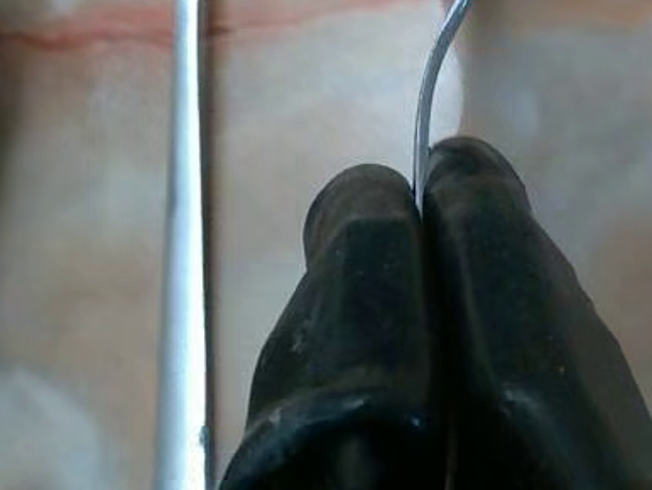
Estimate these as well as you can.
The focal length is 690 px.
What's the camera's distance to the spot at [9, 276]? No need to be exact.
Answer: around 130mm
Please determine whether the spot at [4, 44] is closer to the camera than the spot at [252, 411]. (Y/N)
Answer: N
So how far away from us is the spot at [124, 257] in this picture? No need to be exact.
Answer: around 126mm
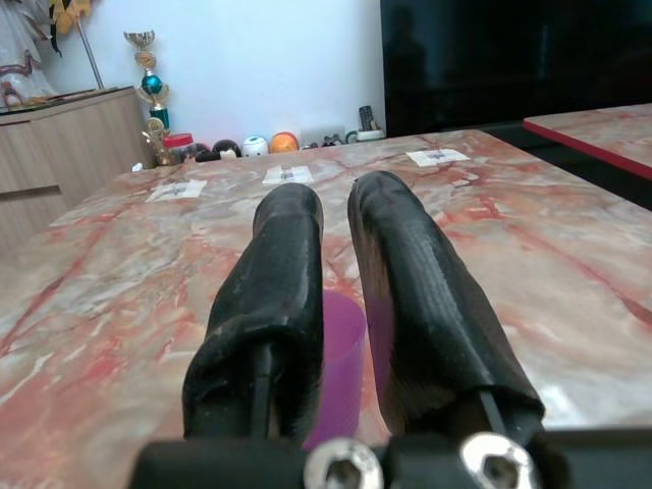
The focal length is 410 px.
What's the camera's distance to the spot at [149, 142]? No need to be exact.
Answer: around 1420mm
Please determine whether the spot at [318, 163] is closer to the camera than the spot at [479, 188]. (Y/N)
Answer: N
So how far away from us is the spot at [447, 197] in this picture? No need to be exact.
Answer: around 623mm
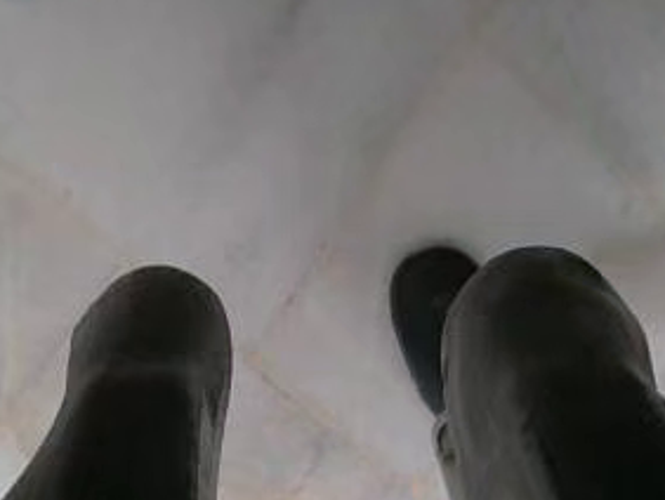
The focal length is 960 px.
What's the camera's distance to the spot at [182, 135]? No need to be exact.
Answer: around 618mm
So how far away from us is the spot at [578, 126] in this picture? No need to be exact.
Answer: around 621mm
